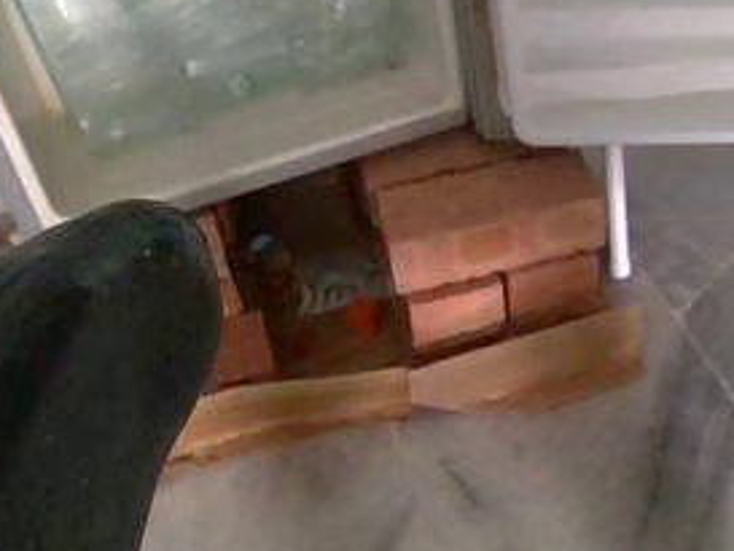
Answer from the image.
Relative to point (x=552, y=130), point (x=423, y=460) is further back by 5.5 inches.
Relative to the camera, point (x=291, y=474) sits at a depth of 40.3 inches.
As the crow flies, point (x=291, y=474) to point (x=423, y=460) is 4.7 inches.
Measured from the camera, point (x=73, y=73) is 38.7 inches away.
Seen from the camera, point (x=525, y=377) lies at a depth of 40.1 inches.
